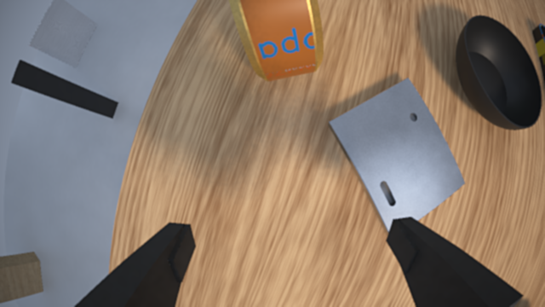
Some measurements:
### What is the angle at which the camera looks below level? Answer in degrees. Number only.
78

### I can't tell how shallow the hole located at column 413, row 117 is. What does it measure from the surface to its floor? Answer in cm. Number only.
0.4

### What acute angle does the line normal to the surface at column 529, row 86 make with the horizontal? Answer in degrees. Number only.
13

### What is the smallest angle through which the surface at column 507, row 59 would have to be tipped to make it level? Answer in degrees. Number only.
60

